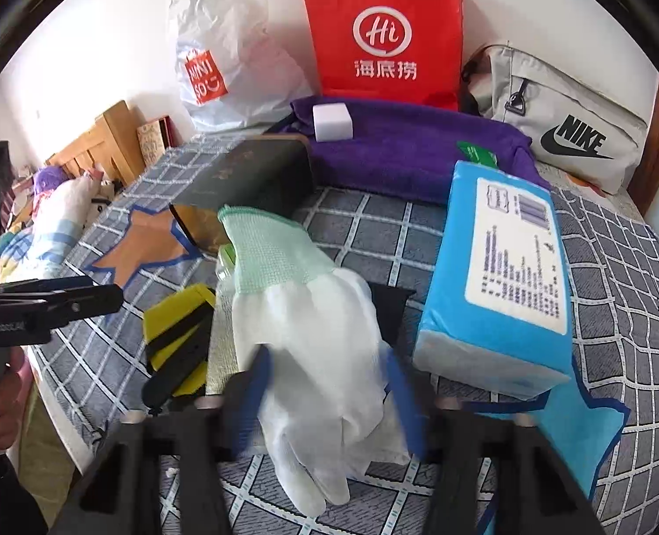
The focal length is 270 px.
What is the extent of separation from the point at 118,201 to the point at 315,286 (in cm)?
41.4

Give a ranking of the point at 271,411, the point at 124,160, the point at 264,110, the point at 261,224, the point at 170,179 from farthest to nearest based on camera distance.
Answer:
the point at 124,160, the point at 264,110, the point at 170,179, the point at 261,224, the point at 271,411

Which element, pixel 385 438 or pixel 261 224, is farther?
pixel 261 224

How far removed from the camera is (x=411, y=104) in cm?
34.2

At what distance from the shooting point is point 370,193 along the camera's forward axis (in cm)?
26.0

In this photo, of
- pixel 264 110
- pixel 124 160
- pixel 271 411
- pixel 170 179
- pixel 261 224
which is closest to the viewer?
pixel 271 411

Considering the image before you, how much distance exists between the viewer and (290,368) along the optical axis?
0.111 m

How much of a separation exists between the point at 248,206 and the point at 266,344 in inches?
4.44

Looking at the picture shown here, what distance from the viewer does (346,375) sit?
11.0 cm

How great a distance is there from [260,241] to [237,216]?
0.076 ft

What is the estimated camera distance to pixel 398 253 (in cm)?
20.9

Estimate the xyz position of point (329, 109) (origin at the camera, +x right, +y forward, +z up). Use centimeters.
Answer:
(0.0, 34.6, 23.1)

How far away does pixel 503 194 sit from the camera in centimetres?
15.8

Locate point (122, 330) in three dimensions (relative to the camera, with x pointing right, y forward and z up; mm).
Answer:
(-188, 187, -54)

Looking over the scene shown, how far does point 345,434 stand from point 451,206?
0.481 feet

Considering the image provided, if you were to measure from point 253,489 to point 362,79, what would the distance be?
1.621 ft

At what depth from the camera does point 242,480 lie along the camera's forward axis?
116 millimetres

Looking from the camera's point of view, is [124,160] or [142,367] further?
[124,160]

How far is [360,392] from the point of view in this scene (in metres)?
0.108

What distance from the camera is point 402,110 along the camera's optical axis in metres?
0.350

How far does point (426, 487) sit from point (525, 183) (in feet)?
0.731

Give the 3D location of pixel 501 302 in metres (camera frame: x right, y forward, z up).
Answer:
(0.083, 0.111, -0.016)

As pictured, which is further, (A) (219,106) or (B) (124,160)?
(B) (124,160)
